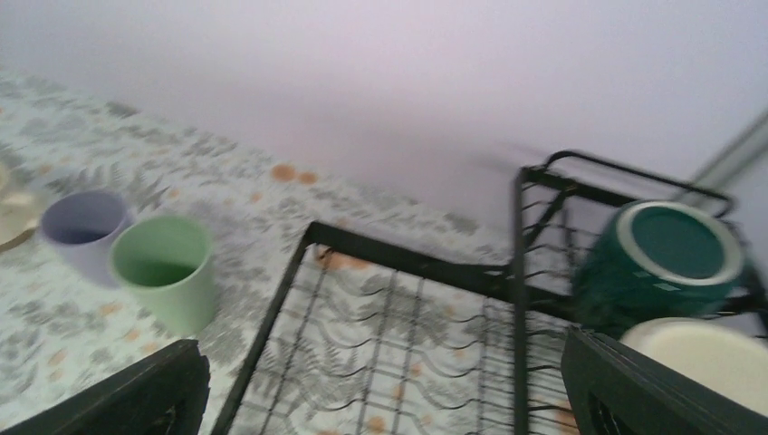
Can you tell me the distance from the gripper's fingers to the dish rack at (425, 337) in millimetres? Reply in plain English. Around 420 mm, I'd say.
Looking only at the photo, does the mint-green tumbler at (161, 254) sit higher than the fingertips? Yes.
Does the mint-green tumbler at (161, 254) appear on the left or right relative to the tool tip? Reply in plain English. Going by the photo, left.
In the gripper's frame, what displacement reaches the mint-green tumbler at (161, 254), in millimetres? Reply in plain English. It's 250 mm left, 138 mm down and 281 mm forward in the gripper's frame.
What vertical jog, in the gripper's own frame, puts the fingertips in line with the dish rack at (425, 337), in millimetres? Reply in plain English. The up/down move of the end effector in its own frame that lines it up with the dish rack at (425, 337) is 276 mm down.
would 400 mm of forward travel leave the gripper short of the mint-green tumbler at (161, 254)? no
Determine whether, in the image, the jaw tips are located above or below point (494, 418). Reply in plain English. In the image, the jaw tips are above point (494, 418).
